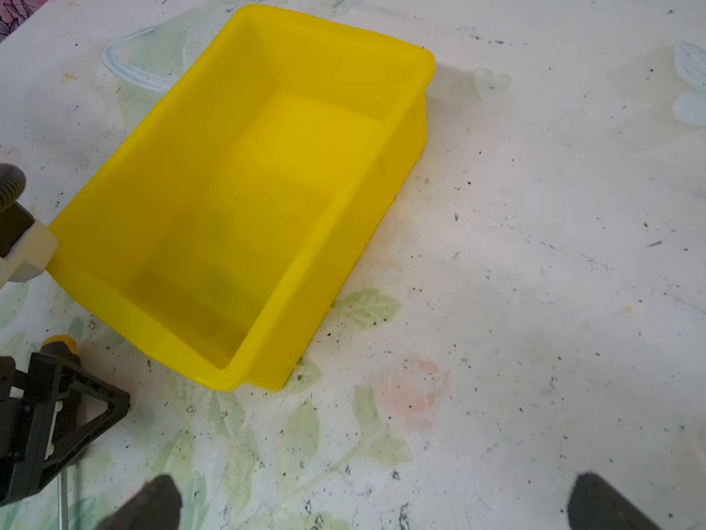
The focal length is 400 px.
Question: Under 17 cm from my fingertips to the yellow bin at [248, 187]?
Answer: no

